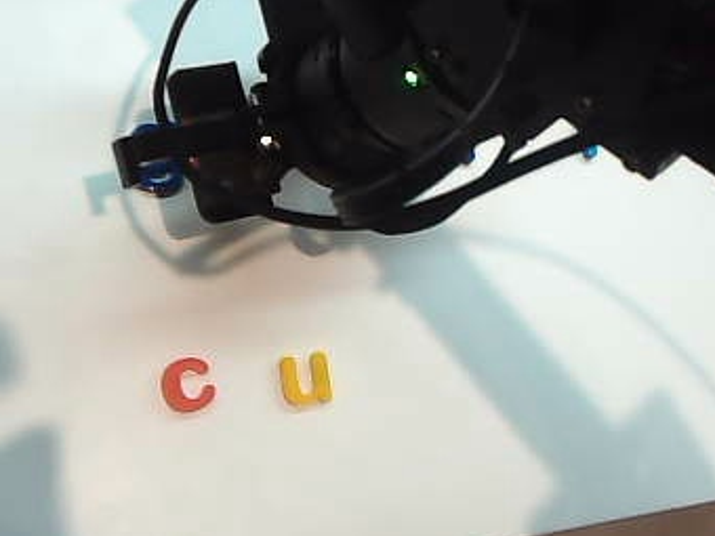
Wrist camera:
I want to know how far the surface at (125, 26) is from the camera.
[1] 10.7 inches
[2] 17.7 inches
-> 2
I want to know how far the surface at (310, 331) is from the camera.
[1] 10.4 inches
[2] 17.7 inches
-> 2
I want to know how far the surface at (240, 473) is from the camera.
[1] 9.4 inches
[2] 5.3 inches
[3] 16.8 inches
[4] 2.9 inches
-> 3
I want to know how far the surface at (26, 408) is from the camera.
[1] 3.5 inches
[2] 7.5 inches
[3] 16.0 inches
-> 3
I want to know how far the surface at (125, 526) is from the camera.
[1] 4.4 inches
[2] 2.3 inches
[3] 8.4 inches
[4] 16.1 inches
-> 4
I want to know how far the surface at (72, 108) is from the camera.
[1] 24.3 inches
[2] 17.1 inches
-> 2
